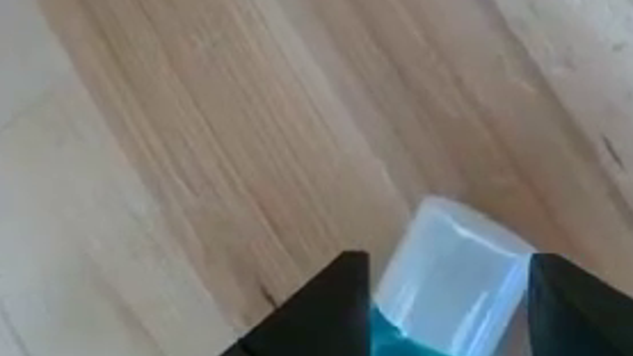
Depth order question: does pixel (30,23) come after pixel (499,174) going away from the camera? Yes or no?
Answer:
Yes.
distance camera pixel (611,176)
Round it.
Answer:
13 centimetres.
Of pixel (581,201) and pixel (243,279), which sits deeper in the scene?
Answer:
Pixel (243,279).
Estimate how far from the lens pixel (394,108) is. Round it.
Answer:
14 centimetres.
